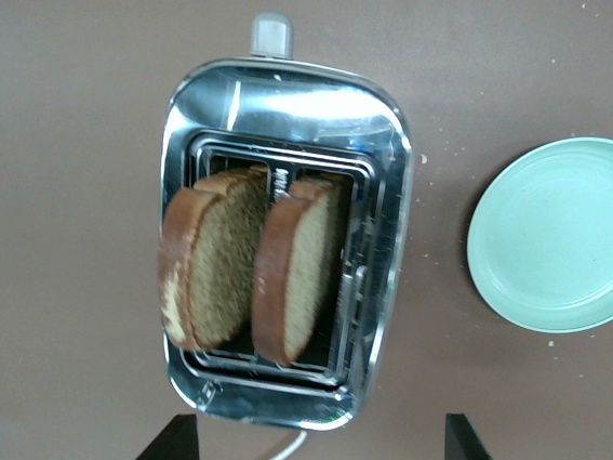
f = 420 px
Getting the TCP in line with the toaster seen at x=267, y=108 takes 3.6 cm left and 14.3 cm up.
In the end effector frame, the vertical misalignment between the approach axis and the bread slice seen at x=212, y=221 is 8.0 cm up.
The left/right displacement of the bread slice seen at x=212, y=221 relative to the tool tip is 6.5 cm left.
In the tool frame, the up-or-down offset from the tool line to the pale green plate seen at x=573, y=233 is 7.1 cm up.
